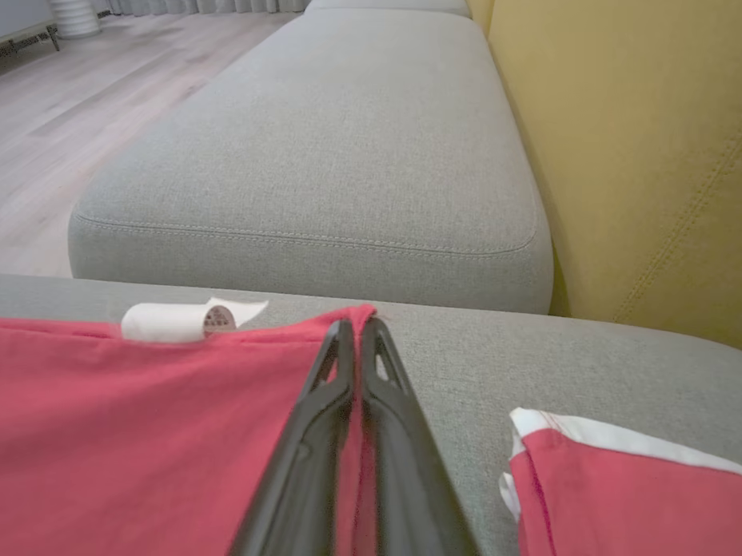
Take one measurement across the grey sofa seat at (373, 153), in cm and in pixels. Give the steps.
True span ~ 48.5 cm
Edge pixels: (142, 136), (528, 165)
Span in the image = sqrt((528 - 142)**2 + (165 - 136)**2) = 387 px
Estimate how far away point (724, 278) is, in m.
0.31
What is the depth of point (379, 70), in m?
0.64
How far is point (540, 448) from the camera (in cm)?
14.3
